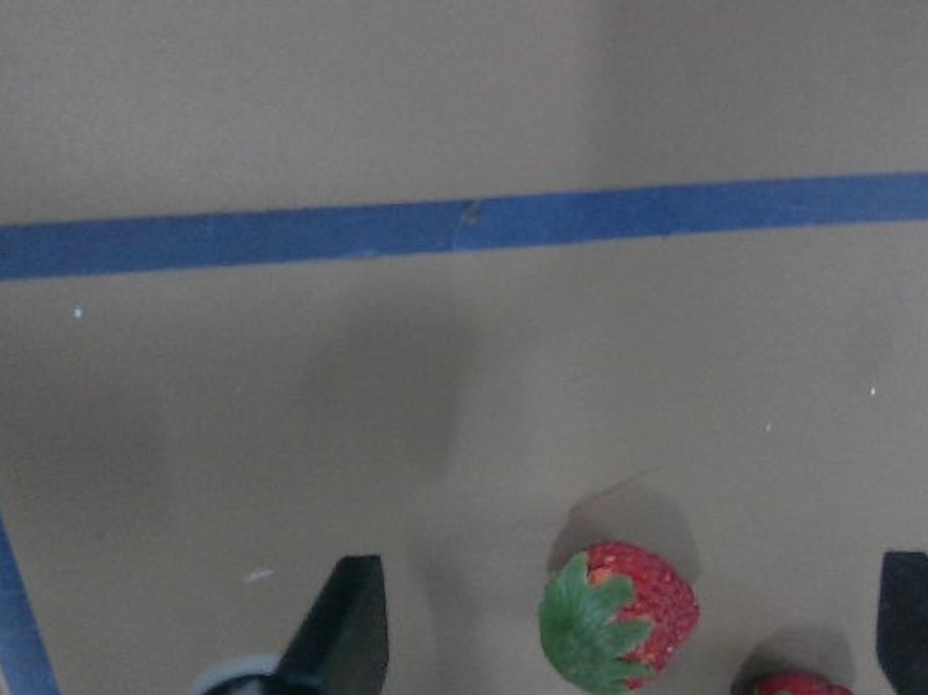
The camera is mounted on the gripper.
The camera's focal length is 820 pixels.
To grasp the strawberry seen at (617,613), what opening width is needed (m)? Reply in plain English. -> The strawberry seen at (617,613) has a width of 0.029 meters.
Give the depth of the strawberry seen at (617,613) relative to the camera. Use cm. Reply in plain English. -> The distance between the lens and the strawberry seen at (617,613) is 16.5 centimeters.
